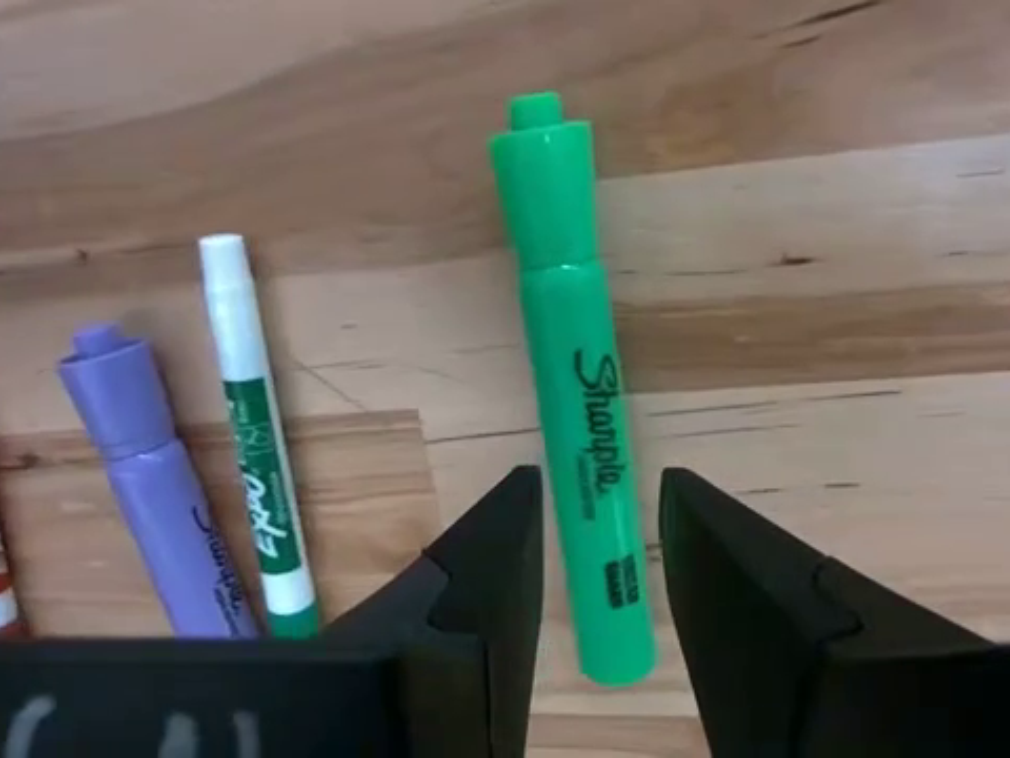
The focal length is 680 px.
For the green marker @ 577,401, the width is 1.6cm.
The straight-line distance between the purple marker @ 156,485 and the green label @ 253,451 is 2.3cm.
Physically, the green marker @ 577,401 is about 11.6cm in length.
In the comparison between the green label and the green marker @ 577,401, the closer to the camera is the green marker.
